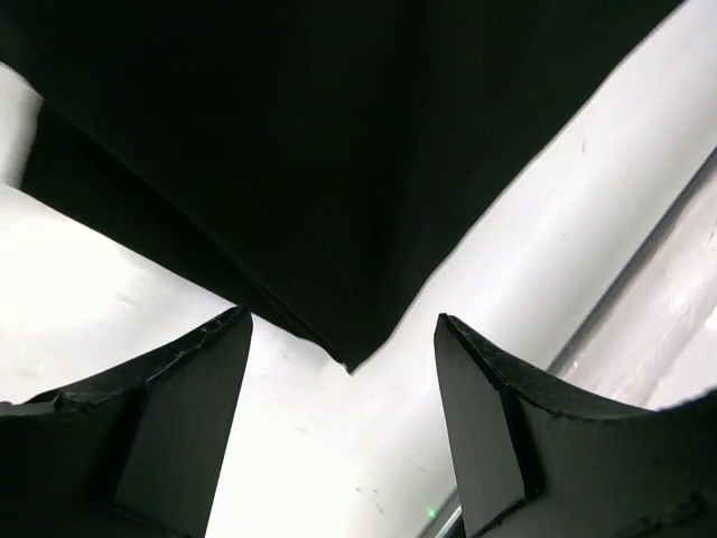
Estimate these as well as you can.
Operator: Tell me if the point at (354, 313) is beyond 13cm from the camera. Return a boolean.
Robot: True
